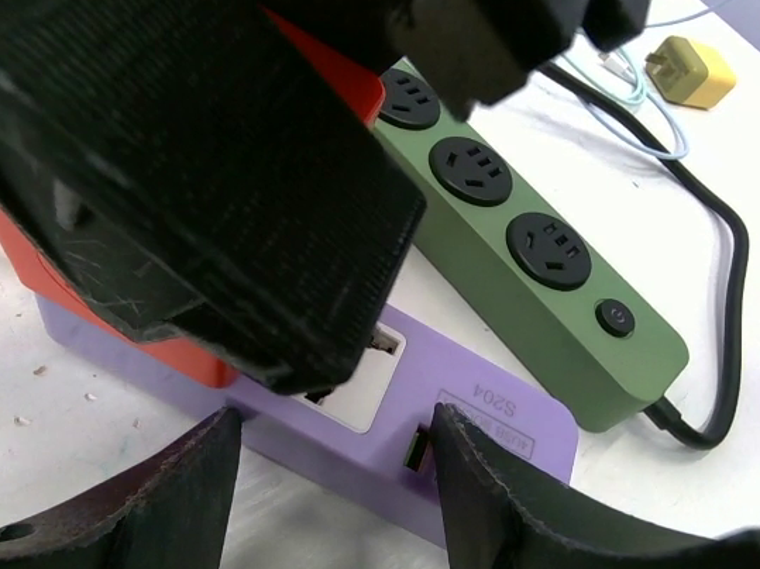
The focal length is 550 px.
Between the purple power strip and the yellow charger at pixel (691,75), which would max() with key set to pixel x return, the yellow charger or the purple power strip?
the yellow charger
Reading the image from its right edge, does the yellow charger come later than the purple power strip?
no
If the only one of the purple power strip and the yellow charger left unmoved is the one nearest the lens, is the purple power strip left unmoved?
yes
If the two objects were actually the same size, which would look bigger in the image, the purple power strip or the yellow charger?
the purple power strip
